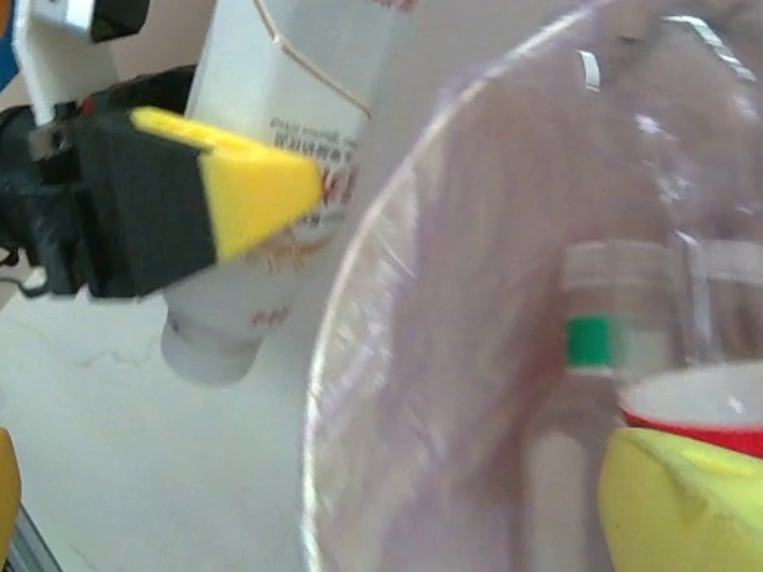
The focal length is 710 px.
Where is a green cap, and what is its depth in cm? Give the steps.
Location: (588, 341)
Opposite edges: (590, 316), (590, 367)
Size in pixels = 367 − 316 = 51 px
Real size ≈ 1.9 cm
Distance from the camera = focal length × real size / size in pixels = 710 × 1.9 / 51 = 26.5 cm
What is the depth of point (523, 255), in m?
0.251
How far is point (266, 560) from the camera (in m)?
0.473
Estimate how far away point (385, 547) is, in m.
0.183
